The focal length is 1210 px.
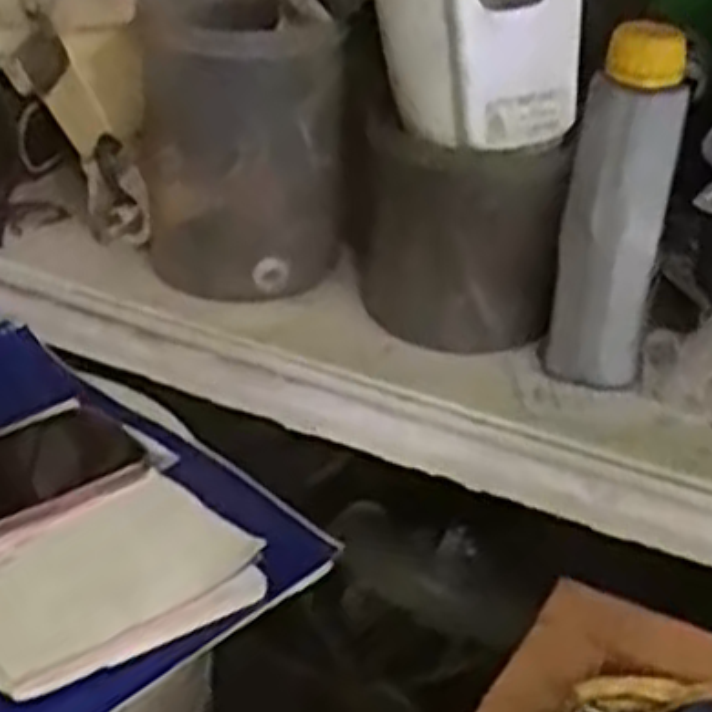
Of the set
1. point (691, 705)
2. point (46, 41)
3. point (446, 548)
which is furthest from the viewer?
point (46, 41)

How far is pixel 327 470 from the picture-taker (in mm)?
977

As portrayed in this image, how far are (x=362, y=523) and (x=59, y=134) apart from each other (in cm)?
36.7

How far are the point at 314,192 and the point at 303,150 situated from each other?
0.093ft

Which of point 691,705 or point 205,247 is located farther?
point 205,247

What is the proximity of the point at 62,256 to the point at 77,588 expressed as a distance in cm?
31.2

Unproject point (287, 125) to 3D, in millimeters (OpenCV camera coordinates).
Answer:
(-43, -146, 777)

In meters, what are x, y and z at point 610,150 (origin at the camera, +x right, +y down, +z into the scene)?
(0.145, -0.117, 0.687)

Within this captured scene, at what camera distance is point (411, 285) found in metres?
0.76

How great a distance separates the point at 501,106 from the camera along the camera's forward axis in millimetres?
679

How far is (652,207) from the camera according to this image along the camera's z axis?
687 millimetres

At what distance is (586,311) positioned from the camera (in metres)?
0.72

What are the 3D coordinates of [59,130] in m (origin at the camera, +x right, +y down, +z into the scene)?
(-0.219, -0.167, 0.918)

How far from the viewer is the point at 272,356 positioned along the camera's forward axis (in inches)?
29.23

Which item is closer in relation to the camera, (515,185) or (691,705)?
(691,705)

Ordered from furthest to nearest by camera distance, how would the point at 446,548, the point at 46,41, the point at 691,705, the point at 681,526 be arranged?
the point at 46,41, the point at 446,548, the point at 681,526, the point at 691,705

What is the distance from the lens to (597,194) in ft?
2.26

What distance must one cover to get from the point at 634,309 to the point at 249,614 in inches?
11.14

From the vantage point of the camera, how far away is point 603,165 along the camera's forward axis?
2.252 ft

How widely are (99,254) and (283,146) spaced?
0.17m

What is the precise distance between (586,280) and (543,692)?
0.806 ft

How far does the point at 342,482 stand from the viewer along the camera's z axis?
0.97m

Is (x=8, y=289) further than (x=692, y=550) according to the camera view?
Yes
